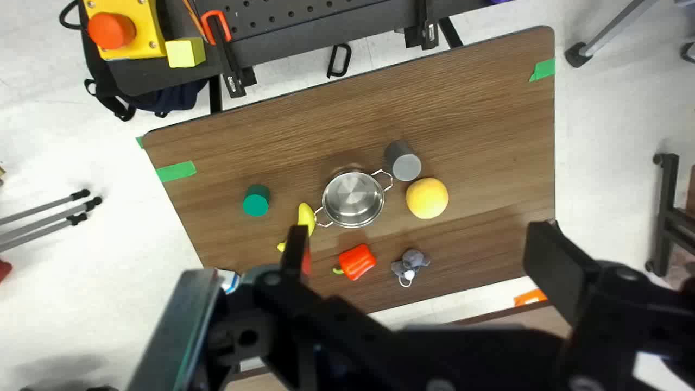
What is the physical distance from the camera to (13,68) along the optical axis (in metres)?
1.18

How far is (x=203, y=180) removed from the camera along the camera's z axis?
0.64 meters

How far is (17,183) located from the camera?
4.416 feet

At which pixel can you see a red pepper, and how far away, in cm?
(359,262), 69.9 cm

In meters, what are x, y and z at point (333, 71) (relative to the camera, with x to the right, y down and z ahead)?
(-0.050, -0.387, 1.232)

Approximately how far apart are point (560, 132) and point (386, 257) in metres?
1.00

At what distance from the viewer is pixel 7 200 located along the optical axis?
4.495 feet

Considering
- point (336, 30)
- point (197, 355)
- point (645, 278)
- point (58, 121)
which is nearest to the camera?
point (197, 355)

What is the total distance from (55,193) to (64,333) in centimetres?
67.0

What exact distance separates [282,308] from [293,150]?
0.54m

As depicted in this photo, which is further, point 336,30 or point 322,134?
point 322,134

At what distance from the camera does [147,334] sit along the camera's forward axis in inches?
66.49

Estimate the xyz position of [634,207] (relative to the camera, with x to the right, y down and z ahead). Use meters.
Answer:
(1.118, 0.042, 1.563)

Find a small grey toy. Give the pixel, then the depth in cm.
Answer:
(410, 261), 70.8 cm

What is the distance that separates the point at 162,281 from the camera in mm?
1573

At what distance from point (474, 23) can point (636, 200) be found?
0.97 m

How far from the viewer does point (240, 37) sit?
1.711 feet

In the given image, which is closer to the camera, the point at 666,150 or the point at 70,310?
the point at 666,150

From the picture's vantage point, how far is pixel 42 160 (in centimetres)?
131.6

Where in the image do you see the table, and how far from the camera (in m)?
(489, 108), 0.622 m
